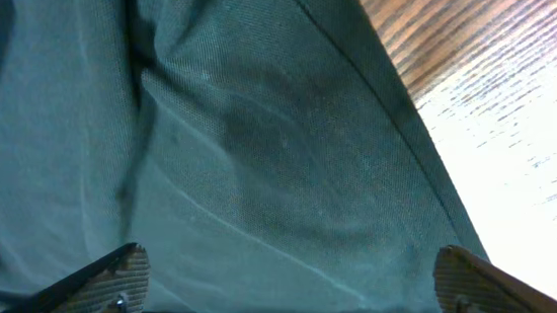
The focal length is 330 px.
[INFO] lateral gap to the cloth at pixel (273, 132): Left: 0.7 cm
[INFO] depth of the cloth at pixel (273, 132): 14.0 cm
[INFO] EE-frame vertical error the cloth at pixel (273, 132): Up: 1.7 cm
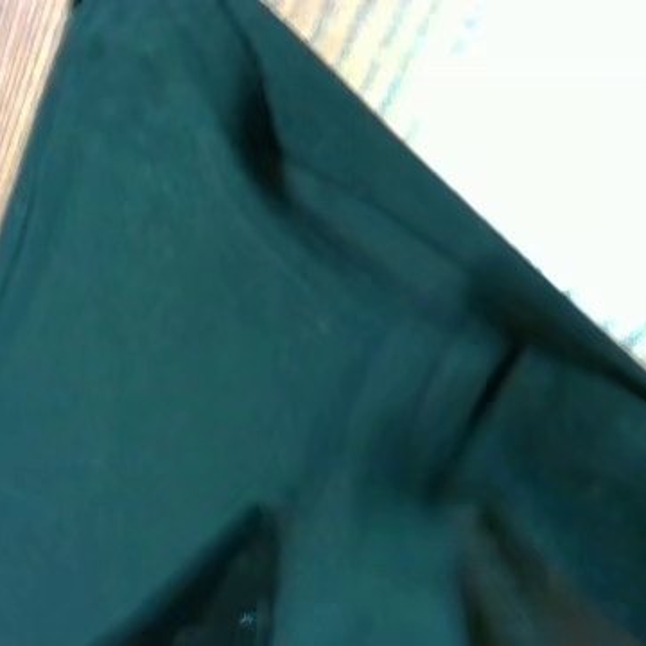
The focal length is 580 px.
[INFO] lateral gap to the black cloth at pixel (157, 307): Left: 7.8 cm
[INFO] depth of the black cloth at pixel (157, 307): 21.5 cm
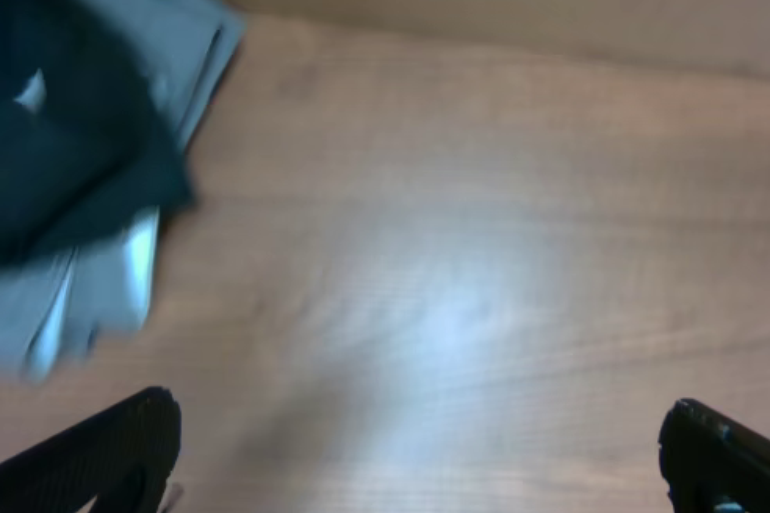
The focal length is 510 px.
[INFO] lateral gap to the grey garment at pixel (94, 293): Left: 20.6 cm
[INFO] depth of the black T-shirt at pixel (32, 127): 25.9 cm
